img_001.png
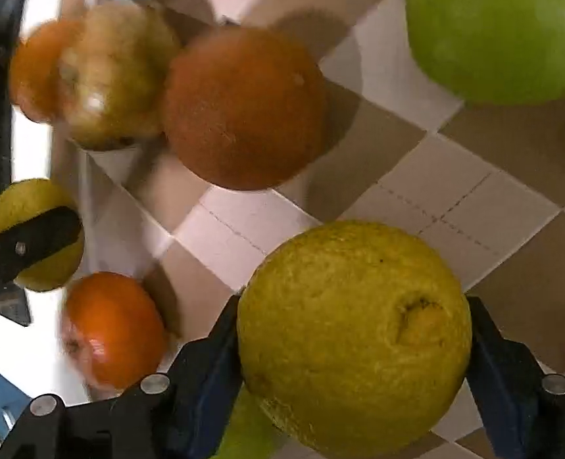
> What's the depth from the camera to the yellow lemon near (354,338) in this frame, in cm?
Approximately 7.8 cm
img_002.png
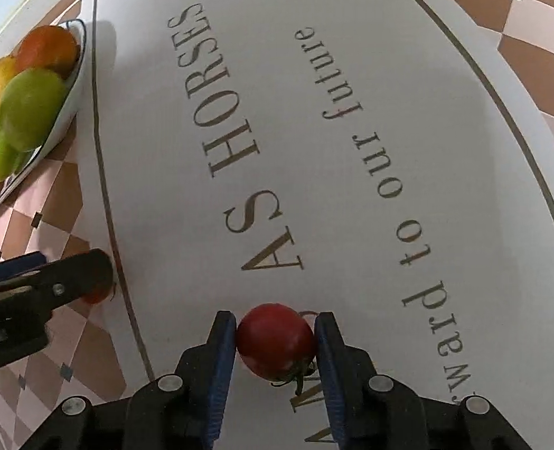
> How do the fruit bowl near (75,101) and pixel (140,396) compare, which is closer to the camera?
Pixel (140,396)
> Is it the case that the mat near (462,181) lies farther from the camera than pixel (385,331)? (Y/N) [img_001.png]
Y
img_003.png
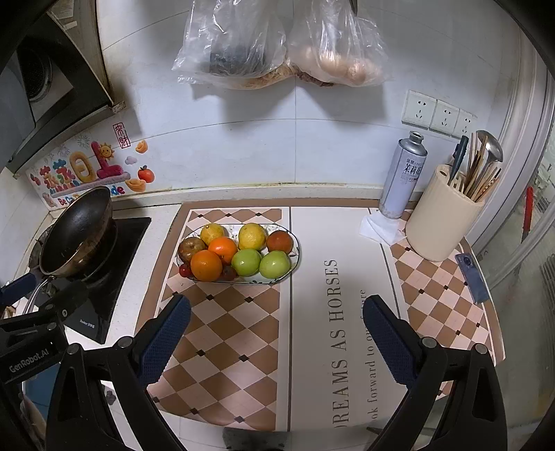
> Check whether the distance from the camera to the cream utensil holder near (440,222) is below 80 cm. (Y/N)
Y
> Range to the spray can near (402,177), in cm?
Approximately 44.6 cm
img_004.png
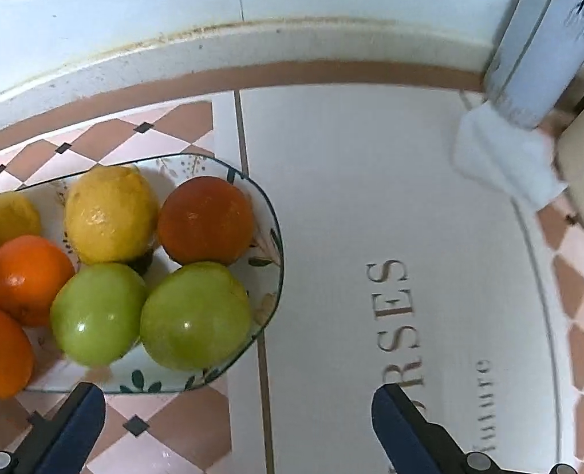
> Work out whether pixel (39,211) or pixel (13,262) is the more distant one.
Pixel (39,211)
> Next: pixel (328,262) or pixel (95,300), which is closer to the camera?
Pixel (95,300)
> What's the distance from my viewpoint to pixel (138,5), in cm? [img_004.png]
Approximately 23.9 cm
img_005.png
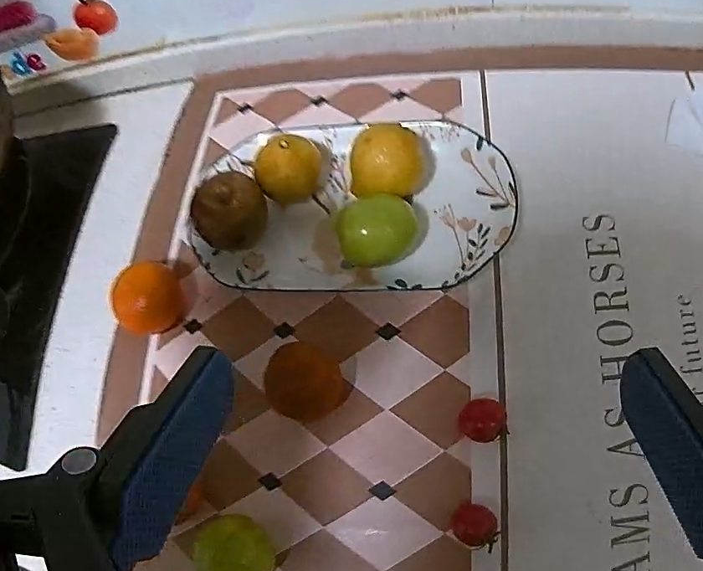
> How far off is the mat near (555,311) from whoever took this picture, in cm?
Approximately 37.2 cm
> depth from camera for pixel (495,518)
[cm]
Approximately 31.1 cm
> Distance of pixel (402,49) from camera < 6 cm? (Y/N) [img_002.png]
N
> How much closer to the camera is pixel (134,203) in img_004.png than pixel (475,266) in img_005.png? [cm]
18.5 cm
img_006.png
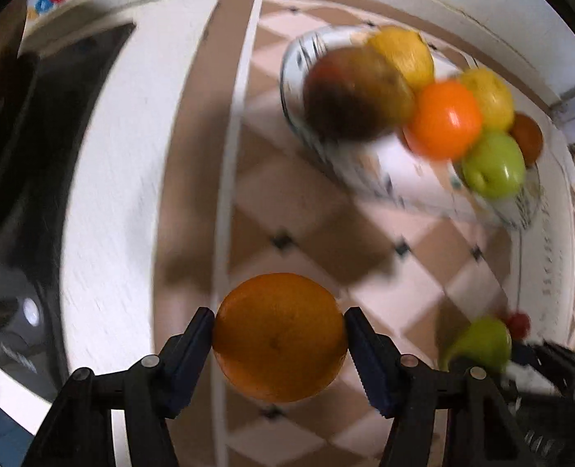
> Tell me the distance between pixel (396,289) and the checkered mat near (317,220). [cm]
Approximately 7.3 cm
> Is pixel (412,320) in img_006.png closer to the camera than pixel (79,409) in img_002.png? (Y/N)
N
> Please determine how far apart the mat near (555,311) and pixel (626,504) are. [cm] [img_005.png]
Approximately 15.8 cm
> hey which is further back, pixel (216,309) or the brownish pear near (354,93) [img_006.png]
Pixel (216,309)
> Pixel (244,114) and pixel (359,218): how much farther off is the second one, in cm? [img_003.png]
Approximately 12.0 cm
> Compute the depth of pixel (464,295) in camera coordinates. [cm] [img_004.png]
Approximately 23.1 cm
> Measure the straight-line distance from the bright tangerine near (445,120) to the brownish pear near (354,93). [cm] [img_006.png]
Approximately 6.1 cm
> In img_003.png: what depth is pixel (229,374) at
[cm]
Approximately 32.0 cm
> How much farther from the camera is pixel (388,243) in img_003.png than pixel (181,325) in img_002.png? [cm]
32.4 cm
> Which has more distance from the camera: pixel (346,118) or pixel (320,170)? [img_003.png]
Pixel (320,170)
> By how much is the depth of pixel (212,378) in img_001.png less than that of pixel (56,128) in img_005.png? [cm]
51.6 cm
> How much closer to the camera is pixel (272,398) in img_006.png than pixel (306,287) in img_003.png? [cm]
33.7 cm
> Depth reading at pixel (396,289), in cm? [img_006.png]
Approximately 16.1 cm
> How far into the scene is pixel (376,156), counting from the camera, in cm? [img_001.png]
Approximately 14.0 cm
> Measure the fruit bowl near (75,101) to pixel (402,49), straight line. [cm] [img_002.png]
Approximately 22.0 cm
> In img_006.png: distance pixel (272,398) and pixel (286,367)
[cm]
Approximately 2.2 cm
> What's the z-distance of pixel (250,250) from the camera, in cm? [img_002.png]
Approximately 15.4 cm
